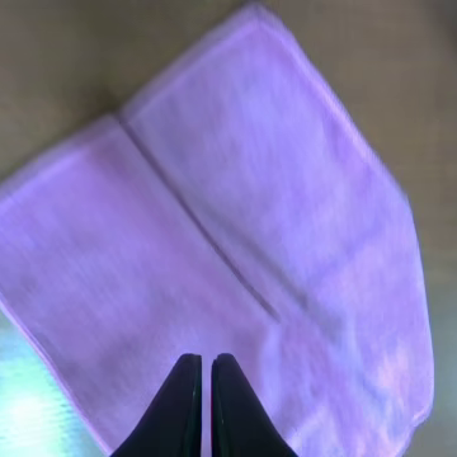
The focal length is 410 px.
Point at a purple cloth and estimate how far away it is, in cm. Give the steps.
Location: (202, 234)
Edge pixels: (78, 408), (393, 179)
Size in the image = √((393 - 78)² + (408 - 179)²) = 389 px
True size ≈ 26.0 cm
Distance from the camera = focal length · true size / size in the image = 410 · 26.0 / 389 = 27.4 cm
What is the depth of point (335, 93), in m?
0.28
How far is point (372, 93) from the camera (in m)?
0.29
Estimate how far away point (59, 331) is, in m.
0.24
